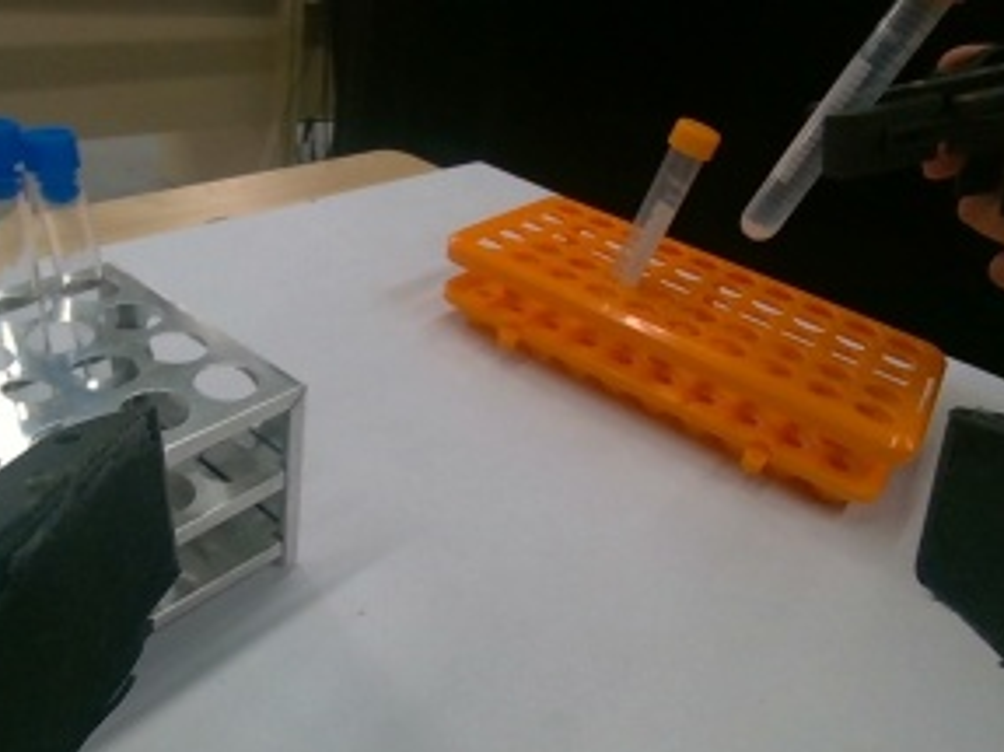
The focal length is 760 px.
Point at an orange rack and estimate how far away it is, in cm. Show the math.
Position in the image: (704, 344)
Edges: (450, 249), (923, 442)
Size in pixels = √((923 − 450)² + (442 − 249)²) = 511 px
Physical size ≈ 23.8 cm
Depth = focal length × physical size ÷ size in pixels = 760 × 23.8 ÷ 511 = 35.4 cm
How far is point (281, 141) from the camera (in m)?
1.84
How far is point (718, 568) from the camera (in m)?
0.30
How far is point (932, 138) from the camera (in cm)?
27.4
